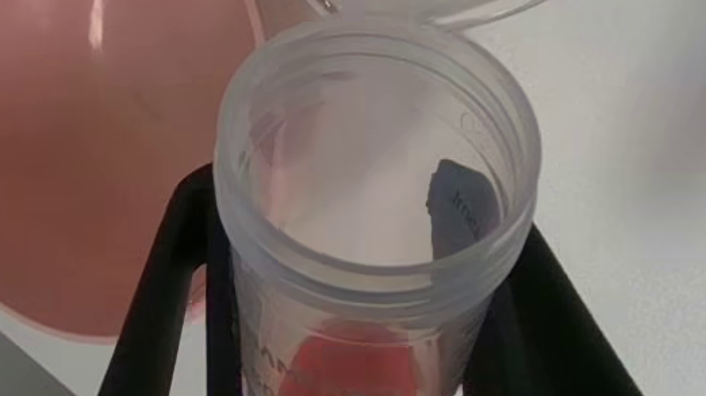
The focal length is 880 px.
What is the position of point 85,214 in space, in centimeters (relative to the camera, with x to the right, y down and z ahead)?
(-9.2, 0.5, 29.1)

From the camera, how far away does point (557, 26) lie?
0.24 meters

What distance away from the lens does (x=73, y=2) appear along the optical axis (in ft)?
0.95

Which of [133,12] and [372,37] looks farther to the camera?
[133,12]

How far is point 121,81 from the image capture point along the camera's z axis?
11.85 inches

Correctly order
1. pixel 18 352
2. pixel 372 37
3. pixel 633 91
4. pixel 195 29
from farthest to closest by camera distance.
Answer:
pixel 18 352
pixel 195 29
pixel 633 91
pixel 372 37

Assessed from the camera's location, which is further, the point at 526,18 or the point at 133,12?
the point at 133,12

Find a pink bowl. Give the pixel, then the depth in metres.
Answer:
(34, 53), 0.293 metres

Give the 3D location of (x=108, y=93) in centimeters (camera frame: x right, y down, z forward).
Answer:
(-8.7, -3.7, 30.2)

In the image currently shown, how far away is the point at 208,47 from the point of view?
28.2 centimetres

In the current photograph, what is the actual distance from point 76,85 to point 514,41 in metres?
0.15

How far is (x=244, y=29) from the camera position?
0.27 meters

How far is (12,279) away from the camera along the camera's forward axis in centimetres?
26.7

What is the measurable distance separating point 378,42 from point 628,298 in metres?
0.18

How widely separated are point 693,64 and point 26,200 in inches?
8.18

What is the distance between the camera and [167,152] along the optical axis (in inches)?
11.82

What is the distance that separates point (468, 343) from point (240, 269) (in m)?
0.03

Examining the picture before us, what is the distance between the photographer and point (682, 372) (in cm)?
26.1
